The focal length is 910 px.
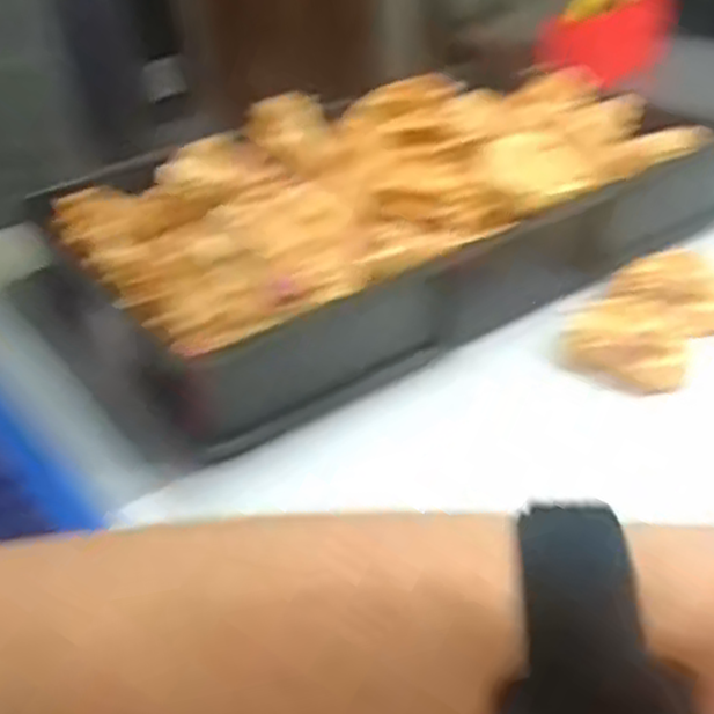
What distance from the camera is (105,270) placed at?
680 millimetres

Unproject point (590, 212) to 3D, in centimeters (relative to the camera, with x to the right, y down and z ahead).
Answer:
(19.7, -12.2, 76.5)

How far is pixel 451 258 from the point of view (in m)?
0.665

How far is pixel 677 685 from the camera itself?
6.52 inches

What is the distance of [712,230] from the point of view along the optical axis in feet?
2.700

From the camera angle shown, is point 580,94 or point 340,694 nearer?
point 340,694

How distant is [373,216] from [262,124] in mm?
164

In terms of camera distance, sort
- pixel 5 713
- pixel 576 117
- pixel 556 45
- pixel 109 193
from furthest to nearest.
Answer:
pixel 556 45 → pixel 576 117 → pixel 109 193 → pixel 5 713

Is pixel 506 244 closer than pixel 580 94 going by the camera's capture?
Yes

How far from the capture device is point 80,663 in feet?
0.591

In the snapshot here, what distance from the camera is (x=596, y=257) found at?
803 millimetres

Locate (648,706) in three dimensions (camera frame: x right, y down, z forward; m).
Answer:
(0.053, 0.064, 0.168)

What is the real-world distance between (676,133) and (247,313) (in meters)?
0.443

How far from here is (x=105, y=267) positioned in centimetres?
68.4

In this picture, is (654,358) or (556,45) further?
(556,45)

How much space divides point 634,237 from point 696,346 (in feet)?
0.609

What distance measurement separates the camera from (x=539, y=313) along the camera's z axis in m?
0.741

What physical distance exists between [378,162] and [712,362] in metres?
0.287

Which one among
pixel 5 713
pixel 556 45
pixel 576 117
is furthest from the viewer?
pixel 556 45

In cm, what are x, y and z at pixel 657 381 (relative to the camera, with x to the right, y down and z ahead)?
(21.3, 1.7, 64.5)

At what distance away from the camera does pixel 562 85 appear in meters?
0.835

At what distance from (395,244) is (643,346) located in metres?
0.191

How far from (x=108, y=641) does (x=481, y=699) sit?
0.073 metres
